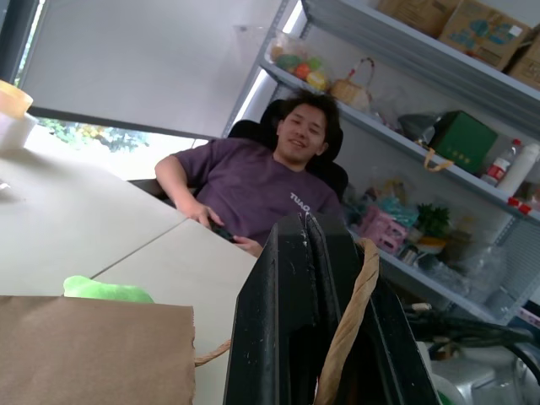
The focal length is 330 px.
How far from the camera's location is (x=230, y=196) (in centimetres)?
95.0

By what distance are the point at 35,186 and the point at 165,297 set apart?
10.40 inches

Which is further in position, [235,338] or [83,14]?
[83,14]

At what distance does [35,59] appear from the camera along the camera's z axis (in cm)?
80.6

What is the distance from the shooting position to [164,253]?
0.511 metres

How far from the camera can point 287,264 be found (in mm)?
69

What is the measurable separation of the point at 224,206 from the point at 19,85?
22.71 inches

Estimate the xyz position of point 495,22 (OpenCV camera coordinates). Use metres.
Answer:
(0.956, -0.764, 1.383)

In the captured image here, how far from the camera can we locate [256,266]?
0.261ft

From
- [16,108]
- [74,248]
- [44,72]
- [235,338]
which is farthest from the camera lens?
[44,72]

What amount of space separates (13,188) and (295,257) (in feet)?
1.722

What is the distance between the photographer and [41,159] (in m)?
0.563

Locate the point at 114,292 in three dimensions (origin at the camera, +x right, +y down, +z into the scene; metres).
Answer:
(-0.141, 0.081, 0.300)

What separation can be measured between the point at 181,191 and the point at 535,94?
143.4cm

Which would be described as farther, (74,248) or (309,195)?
(309,195)

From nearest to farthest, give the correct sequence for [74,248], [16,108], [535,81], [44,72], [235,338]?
[235,338]
[74,248]
[16,108]
[44,72]
[535,81]

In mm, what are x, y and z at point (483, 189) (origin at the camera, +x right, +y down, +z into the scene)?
(946, -60, 1447)

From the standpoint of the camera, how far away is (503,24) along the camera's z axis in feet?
4.528

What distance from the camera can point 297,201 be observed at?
37.76 inches

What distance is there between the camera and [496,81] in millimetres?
1363

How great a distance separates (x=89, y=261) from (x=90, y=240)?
0.155 feet

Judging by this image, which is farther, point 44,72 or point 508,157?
point 508,157

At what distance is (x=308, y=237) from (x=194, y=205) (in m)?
0.829
